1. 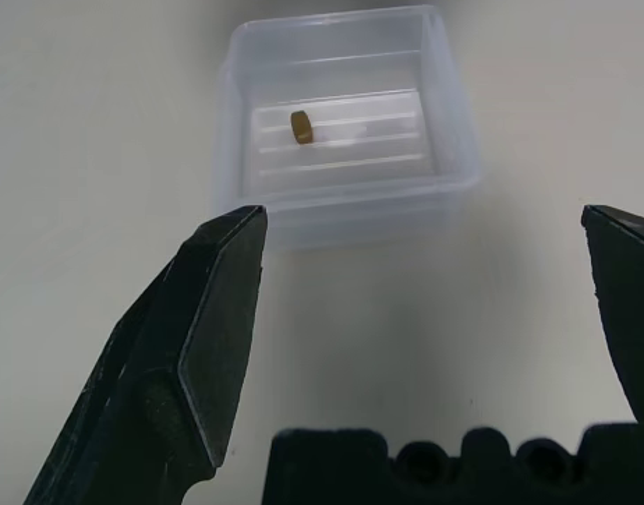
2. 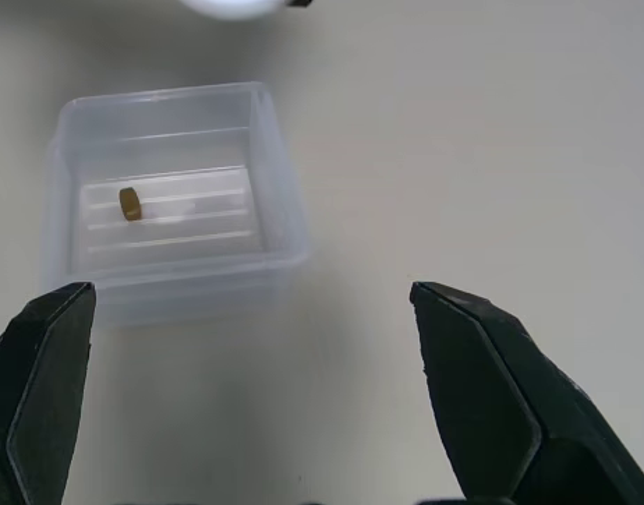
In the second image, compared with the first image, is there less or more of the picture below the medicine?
less
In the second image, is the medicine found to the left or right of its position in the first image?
left
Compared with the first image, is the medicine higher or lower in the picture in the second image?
lower
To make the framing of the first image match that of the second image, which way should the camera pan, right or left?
right
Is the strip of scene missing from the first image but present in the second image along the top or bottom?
top
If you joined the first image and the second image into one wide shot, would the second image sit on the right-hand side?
yes
